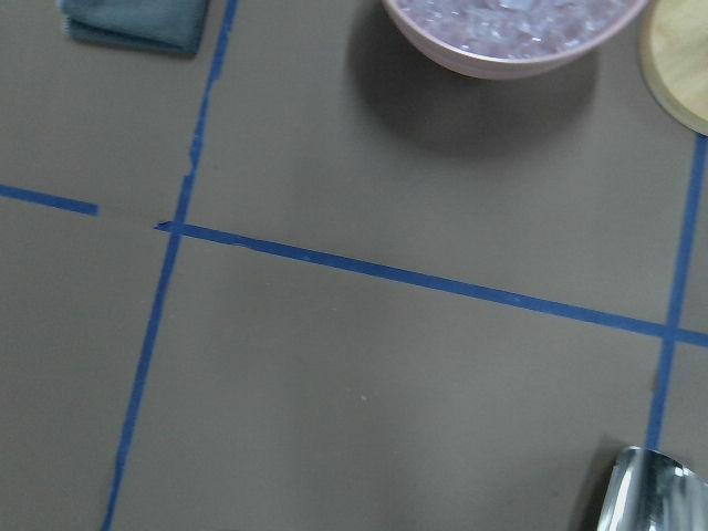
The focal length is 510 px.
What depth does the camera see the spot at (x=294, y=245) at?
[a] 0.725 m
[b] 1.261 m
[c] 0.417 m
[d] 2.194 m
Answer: c
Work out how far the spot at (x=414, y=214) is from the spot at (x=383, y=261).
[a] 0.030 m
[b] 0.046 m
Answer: b
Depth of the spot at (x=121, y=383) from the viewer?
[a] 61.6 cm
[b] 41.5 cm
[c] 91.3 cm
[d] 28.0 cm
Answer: b
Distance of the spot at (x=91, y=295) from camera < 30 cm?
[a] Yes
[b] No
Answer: b
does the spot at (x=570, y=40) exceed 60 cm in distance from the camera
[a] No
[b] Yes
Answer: a
